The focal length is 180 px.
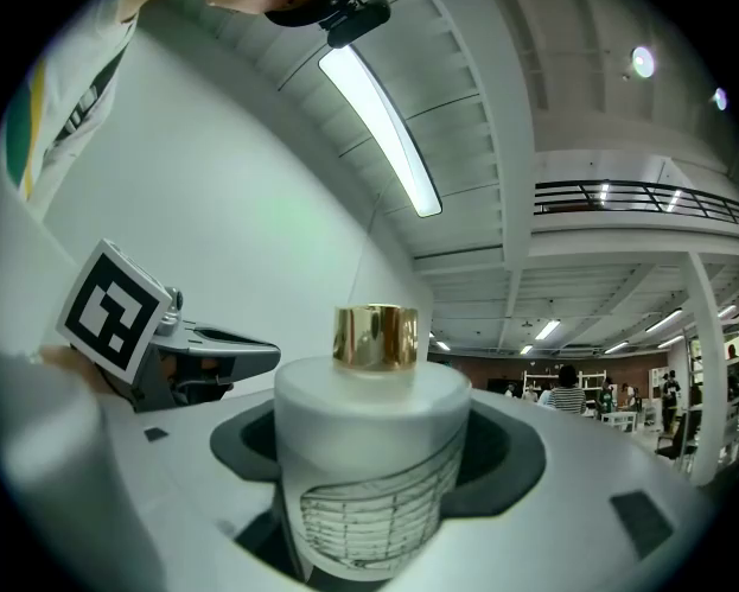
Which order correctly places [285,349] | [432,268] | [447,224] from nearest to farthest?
[285,349] → [447,224] → [432,268]

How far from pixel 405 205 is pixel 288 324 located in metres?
1.457

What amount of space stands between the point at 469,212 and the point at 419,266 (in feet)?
3.049

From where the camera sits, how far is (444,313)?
3.611 meters

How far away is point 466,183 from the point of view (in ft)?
3.998

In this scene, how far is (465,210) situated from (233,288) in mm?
1850

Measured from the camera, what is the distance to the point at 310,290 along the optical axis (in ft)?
3.376

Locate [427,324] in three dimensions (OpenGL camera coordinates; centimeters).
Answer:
(92.6, -45.4, -275.8)

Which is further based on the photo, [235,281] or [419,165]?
[419,165]

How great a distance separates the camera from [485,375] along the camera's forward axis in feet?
14.658

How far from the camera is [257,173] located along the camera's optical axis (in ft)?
2.419

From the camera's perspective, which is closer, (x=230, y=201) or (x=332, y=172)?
(x=230, y=201)

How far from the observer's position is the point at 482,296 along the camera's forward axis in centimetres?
278.9

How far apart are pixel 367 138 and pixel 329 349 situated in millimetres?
1543

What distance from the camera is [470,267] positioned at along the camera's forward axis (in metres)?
1.894

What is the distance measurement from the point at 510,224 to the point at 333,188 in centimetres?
144.0

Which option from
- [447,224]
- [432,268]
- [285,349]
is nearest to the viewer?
[285,349]

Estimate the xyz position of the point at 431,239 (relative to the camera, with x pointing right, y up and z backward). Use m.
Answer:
(0.705, 0.651, -1.935)

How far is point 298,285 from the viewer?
96.4 centimetres

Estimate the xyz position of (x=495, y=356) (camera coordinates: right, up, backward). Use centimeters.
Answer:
(362.2, -174.4, -440.6)

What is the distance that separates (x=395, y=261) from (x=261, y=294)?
1419 millimetres

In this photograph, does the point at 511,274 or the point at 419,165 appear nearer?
the point at 419,165

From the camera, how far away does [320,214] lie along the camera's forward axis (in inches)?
42.91
